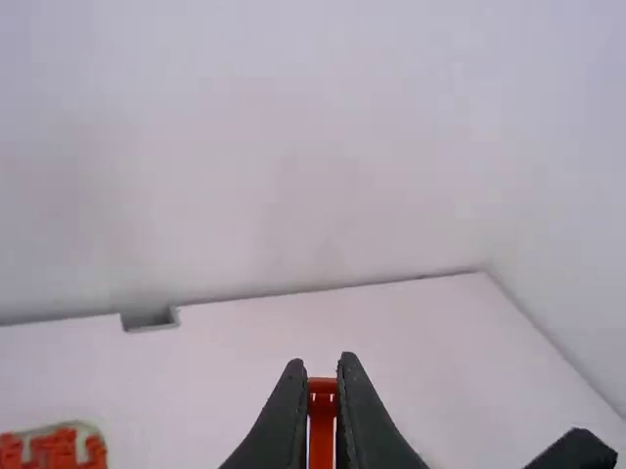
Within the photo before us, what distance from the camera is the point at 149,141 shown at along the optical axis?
1.170ft

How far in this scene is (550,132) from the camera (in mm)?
700

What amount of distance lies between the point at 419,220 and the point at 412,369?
0.258 meters

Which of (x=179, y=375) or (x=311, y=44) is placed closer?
(x=311, y=44)

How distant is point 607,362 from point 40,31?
3.370 ft

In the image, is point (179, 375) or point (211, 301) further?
point (211, 301)

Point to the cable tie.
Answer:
[322, 430]

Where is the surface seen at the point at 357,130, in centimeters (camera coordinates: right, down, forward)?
(4.4, -13.3, 47.2)

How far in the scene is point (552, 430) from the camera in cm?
64.0

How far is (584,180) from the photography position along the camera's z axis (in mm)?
804

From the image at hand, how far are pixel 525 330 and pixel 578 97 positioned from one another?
0.492 meters

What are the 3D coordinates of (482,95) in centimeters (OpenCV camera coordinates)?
(23.0, -20.4, 54.1)

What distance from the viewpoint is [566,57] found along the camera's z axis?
57.3cm

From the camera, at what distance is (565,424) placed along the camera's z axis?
66.7cm

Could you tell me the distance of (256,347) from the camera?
0.508m

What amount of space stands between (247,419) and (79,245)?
26.3cm

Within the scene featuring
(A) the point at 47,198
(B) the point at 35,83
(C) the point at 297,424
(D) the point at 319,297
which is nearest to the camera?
(C) the point at 297,424

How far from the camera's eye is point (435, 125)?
536mm
